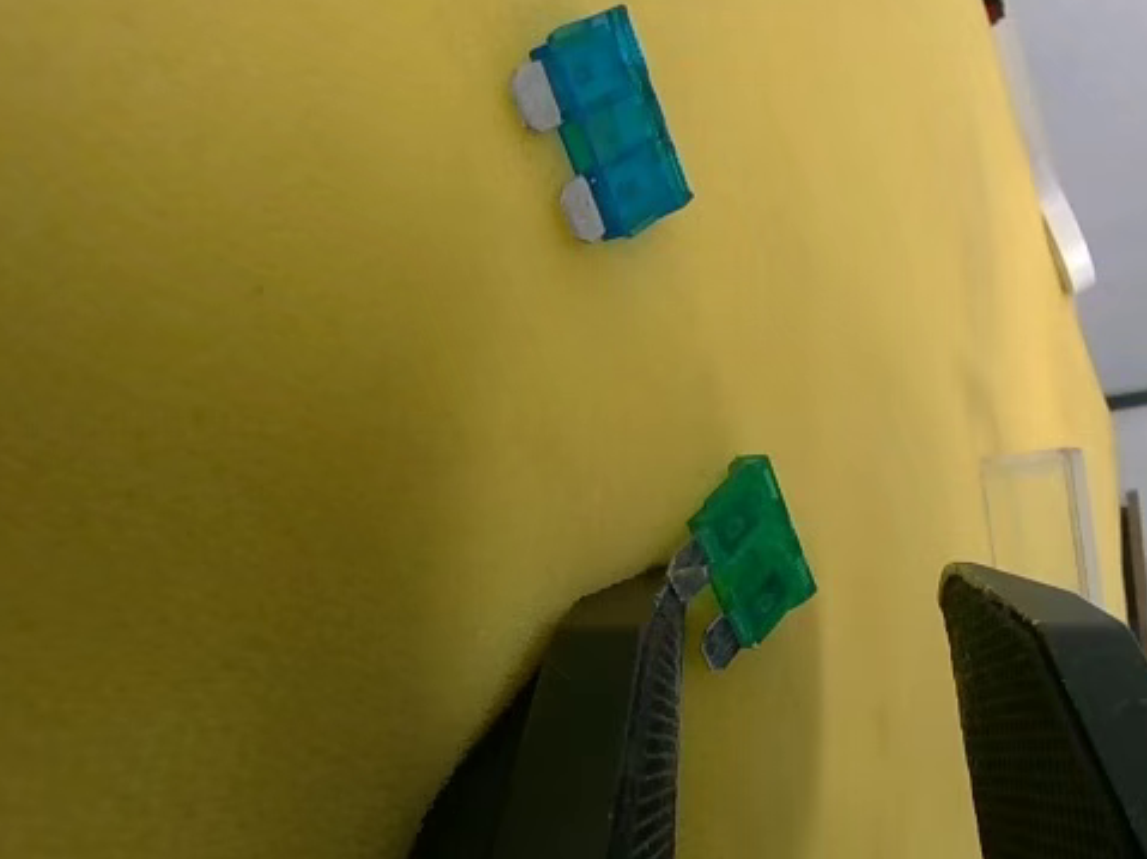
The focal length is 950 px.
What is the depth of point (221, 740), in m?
0.050
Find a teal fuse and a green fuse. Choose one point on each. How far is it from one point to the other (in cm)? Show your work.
Teal fuse: at (607, 128), depth ≈ 8.7 cm
Green fuse: at (753, 553), depth ≈ 10.2 cm
Offset across the image ≈ 4.2 cm
Depth offset = 10.2 - 8.7 = 1.5 cm
Total distance = √(offset across the image² + depth offset²) = √(4.2² + 1.5²) = 4.5 cm
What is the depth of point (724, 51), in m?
0.124
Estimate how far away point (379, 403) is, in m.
0.062
